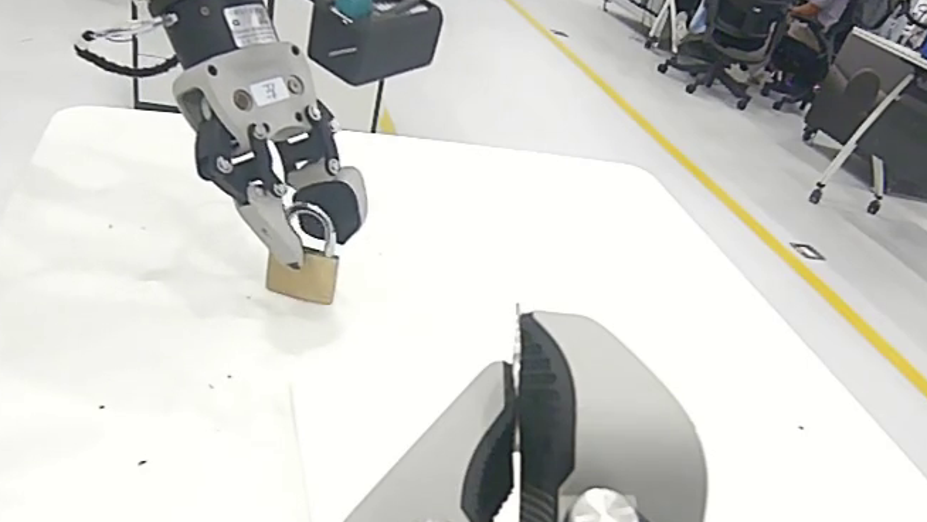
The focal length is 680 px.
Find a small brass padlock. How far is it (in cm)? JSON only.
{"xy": [316, 275], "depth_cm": 44.4}
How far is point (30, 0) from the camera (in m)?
2.401
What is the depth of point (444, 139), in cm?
274.4
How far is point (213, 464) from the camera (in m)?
0.335
